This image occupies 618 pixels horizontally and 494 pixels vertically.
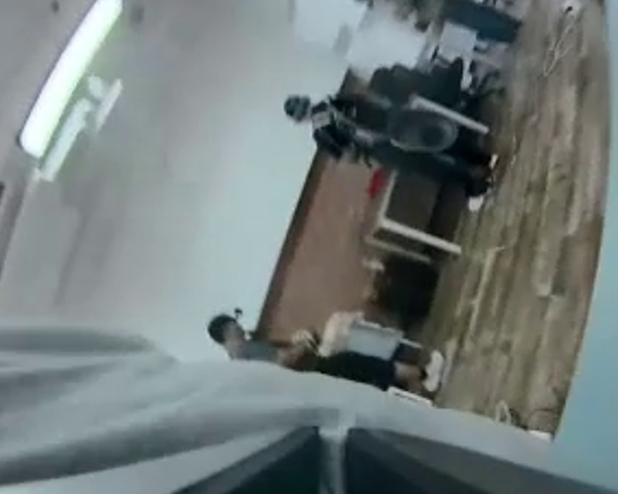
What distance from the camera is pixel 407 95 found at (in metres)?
2.806

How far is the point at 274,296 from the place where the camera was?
9.858ft

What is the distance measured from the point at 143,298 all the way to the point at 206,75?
2.244 meters

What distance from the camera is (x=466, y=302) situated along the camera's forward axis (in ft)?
6.648

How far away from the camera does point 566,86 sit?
1.478 m

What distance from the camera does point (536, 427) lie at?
1.021 metres

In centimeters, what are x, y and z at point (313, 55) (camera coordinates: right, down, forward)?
(1.8, -194.0, 312.1)

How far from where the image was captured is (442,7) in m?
2.428

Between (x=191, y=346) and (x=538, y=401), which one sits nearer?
(x=538, y=401)

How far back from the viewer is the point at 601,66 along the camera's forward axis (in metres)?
1.179

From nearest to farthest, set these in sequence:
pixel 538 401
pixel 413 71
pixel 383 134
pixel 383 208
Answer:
pixel 538 401 < pixel 383 134 < pixel 383 208 < pixel 413 71

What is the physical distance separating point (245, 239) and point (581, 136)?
8.436 ft

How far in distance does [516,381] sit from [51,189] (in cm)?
288.1

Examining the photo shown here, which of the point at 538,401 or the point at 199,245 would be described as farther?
the point at 199,245

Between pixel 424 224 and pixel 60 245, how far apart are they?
3.074 metres

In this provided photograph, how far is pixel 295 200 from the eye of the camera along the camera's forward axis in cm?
299.9

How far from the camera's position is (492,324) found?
1.633 meters

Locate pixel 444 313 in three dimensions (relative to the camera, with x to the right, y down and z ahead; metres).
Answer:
(0.992, 0.490, 2.280)

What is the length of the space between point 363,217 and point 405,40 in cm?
195.3

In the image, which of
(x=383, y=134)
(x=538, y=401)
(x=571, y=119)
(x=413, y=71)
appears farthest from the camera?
(x=413, y=71)

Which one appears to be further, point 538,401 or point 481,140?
point 481,140

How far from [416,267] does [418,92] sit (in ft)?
5.163

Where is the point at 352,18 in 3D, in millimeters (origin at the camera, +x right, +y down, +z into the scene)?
(426, -2455, 3156)
